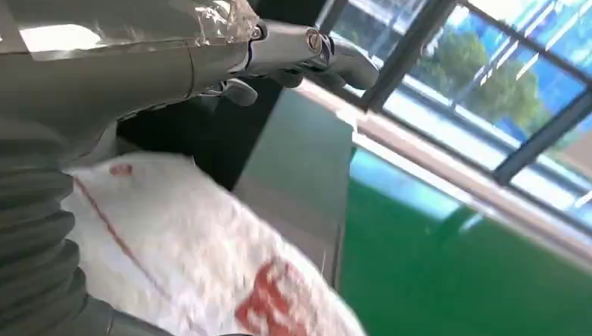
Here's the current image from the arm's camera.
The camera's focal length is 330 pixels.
1. Find the distance between pixel (176, 136) and the camera.
The range from the camera to pixel (176, 136) is 33.4 centimeters.
2. How far does pixel (176, 136) sit from pixel (213, 117)?
Pixel (213, 117) and pixel (176, 136) sit about 5.3 centimeters from each other.
3. Is it more than 20 centimeters from the camera to pixel (135, 146)?
yes
